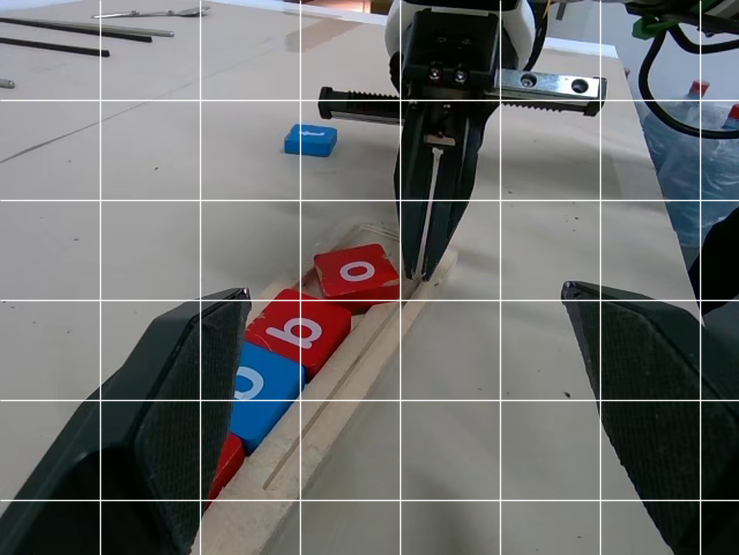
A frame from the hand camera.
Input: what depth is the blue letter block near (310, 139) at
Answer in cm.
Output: 29.6
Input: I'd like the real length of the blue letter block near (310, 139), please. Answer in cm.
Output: 3.2
